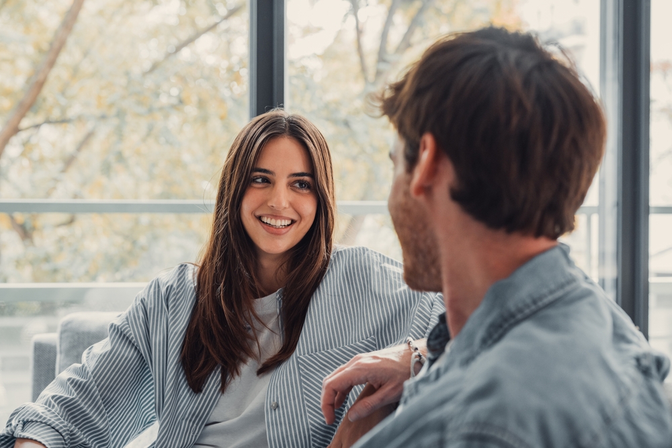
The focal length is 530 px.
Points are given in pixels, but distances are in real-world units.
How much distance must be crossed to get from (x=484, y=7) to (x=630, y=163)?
1478 mm

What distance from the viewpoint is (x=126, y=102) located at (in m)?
2.82

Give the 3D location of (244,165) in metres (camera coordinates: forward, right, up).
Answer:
(1.35, -0.23, 0.15)

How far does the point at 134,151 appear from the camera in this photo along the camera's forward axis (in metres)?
2.87

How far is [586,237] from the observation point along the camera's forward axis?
8.56 ft

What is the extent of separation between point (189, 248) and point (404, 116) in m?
2.43

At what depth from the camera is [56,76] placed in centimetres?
279

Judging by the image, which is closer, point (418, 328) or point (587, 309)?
point (587, 309)

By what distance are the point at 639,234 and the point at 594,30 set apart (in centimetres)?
91

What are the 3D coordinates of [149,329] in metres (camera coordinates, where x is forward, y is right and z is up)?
(1.31, -0.46, -0.26)

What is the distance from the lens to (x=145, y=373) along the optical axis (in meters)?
1.34

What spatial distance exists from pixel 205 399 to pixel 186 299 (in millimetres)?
256

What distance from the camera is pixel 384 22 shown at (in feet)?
10.6

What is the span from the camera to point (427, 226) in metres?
0.66

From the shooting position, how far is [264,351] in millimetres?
1277

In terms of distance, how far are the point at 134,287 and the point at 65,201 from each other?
0.59 metres

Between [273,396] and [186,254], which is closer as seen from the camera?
[273,396]

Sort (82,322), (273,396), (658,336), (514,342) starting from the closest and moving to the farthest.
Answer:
(514,342)
(273,396)
(82,322)
(658,336)

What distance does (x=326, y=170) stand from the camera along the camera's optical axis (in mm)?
1424

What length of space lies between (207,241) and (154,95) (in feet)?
5.55

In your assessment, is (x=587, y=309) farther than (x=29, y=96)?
No

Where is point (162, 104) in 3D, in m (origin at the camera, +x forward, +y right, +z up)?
(2.85, -0.93, 0.64)

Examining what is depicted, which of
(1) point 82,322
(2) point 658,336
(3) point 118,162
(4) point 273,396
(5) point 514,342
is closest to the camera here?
(5) point 514,342
